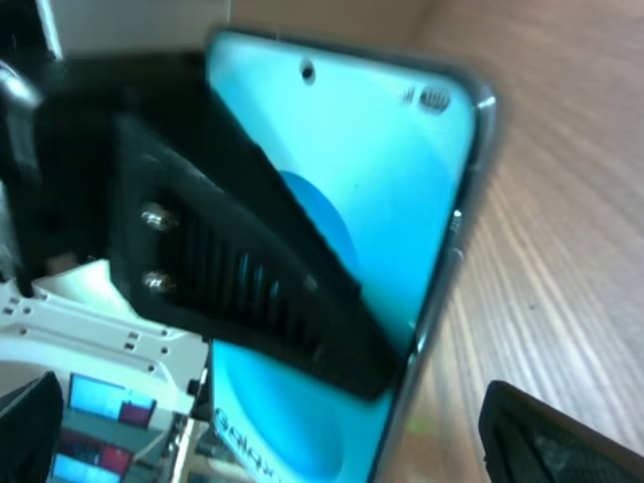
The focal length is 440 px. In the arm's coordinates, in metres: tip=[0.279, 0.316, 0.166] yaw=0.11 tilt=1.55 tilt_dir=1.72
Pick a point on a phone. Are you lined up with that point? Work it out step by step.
Phone: pixel (366, 122)
Spot straight below the gripper: (355, 426)
Gap right in the picture ≈ 0.060 m
Gap up in the picture ≈ 0.006 m
Picture right, in the arm's axes = (cos(yaw), sin(yaw)) = (cos(0.11), sin(0.11)) = (0.994, 0.110)
Picture up, in the arm's axes = (-sin(yaw), cos(yaw)) = (-0.110, 0.994)
Move = gap right · picture right + gap up · picture up = 0.060 · (0.994, 0.110) + 0.006 · (-0.110, 0.994) = (0.059, 0.013) m
Goal = tip + move = (0.279, 0.316) + (0.059, 0.013) = (0.338, 0.329) m
Distance to move = √(0.059² + 0.013²) = 0.060 m
Lined up (within 0.02 m)? 0.060 ≥ 0.02, so no
